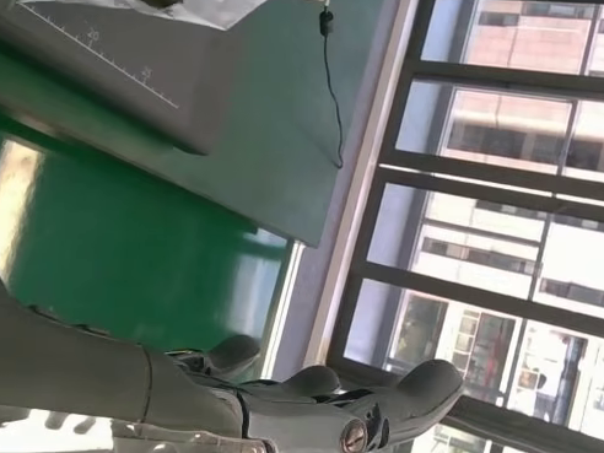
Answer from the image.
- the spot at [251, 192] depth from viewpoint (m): 0.54
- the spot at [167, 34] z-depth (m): 0.35
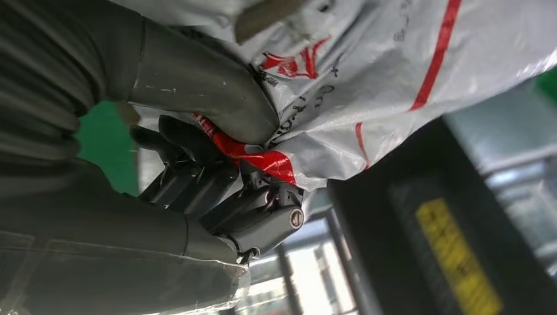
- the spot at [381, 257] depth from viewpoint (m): 0.22
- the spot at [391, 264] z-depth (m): 0.22
